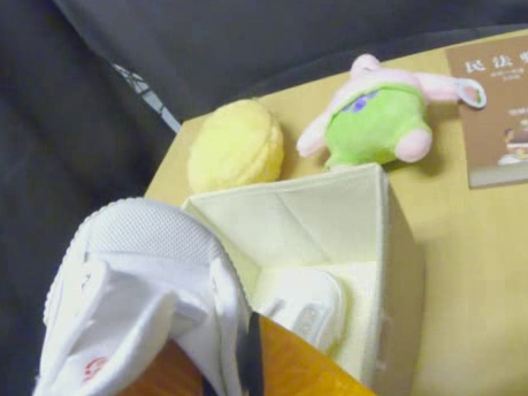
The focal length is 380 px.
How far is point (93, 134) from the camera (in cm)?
90.7
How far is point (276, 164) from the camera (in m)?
0.561
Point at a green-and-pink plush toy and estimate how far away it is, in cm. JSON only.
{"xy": [379, 120], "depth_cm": 41.2}
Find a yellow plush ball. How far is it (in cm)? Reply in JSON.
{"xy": [235, 145], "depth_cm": 57.1}
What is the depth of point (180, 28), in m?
0.857
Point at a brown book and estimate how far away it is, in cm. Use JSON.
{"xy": [520, 107], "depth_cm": 36.6}
